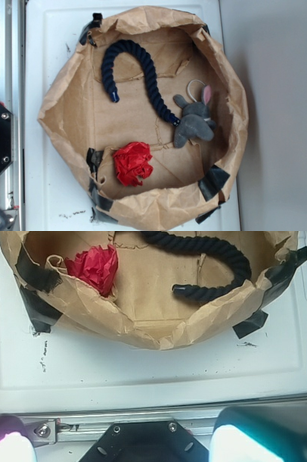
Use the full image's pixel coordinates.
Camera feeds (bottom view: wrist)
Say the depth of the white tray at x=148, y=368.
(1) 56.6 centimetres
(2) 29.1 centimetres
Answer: 2
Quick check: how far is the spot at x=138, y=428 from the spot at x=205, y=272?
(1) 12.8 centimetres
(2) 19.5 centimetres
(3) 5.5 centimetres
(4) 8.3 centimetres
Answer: 2
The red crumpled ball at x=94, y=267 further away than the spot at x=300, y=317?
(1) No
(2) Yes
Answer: 1
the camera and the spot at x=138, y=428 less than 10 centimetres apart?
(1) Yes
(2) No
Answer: 2
